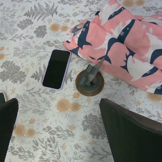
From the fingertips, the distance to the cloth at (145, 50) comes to 38.3 cm.
